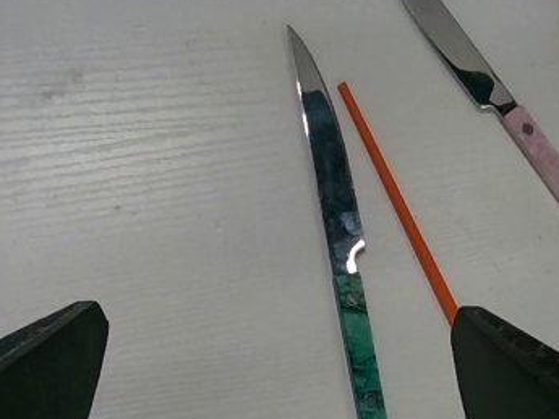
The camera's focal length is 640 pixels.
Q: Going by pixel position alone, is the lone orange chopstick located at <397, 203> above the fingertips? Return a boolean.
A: True.
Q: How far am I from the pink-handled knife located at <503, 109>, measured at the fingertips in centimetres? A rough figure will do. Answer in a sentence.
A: The straight-line distance between the gripper tips and the pink-handled knife located at <503, 109> is 21 cm.
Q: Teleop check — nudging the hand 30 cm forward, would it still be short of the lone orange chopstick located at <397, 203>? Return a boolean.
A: false
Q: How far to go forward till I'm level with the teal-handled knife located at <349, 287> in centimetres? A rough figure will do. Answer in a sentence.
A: The axial distance from the jaws to the teal-handled knife located at <349, 287> is 9 cm.
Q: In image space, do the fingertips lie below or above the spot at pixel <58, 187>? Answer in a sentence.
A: In the image, the fingertips are below the spot at pixel <58, 187>.
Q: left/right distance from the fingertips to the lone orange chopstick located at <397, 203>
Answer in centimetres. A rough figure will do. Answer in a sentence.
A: Measured left/right from the fingertips, the lone orange chopstick located at <397, 203> sits 5 cm right.
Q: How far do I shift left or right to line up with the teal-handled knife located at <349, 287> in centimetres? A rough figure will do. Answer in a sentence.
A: Laterally, the teal-handled knife located at <349, 287> lies away from the gripper tips by 3 cm right.
